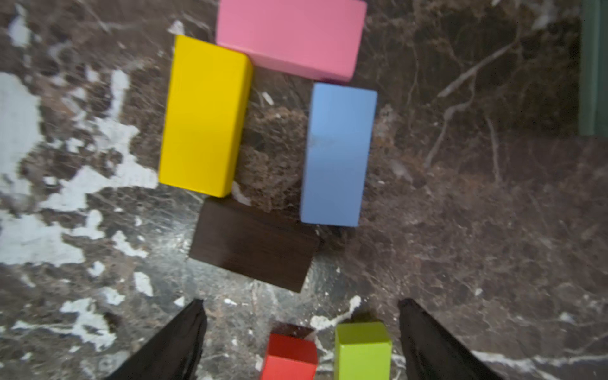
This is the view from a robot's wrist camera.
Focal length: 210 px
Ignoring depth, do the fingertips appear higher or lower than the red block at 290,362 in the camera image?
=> Higher
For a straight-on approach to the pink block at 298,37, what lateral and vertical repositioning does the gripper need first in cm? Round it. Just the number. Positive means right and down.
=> (+0, -10)
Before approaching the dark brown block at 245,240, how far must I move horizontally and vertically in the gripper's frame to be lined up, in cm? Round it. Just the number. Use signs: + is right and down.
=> (-3, -2)
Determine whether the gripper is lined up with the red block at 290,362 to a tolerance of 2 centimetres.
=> Nope
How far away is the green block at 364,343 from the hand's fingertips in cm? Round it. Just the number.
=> 5
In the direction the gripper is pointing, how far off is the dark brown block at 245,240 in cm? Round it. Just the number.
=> 2
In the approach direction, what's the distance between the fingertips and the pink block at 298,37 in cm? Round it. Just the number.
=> 5
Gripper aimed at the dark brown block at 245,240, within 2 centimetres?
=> Nope
